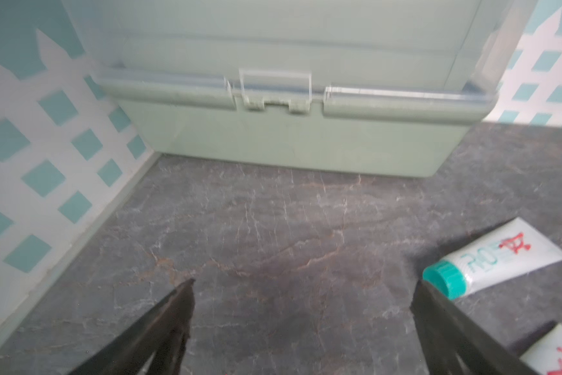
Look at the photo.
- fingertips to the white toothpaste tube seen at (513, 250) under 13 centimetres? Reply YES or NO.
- NO
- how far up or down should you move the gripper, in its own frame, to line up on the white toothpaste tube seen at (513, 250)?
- 5.7 centimetres down
